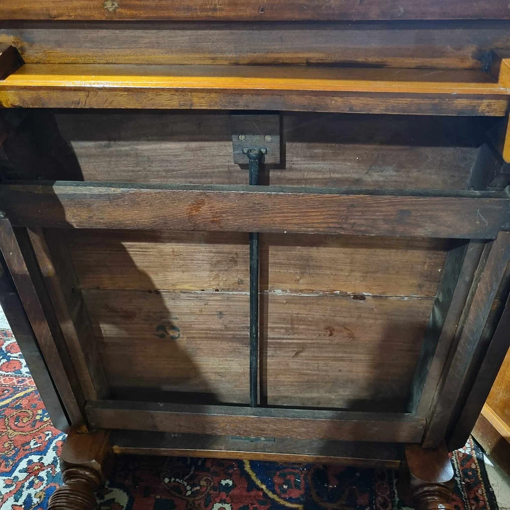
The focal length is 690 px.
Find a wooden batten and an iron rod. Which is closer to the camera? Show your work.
Wooden batten: at (257, 420), depth ≈ 126.3 cm
Iron rod: at (253, 244), depth ≈ 110.5 cm
Depths: 110.5 < 126.3
Answer: iron rod
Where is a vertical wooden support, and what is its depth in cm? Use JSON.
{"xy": [448, 329], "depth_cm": 113.8}
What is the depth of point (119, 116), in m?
1.028
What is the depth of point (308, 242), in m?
1.132
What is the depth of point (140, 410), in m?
1.272
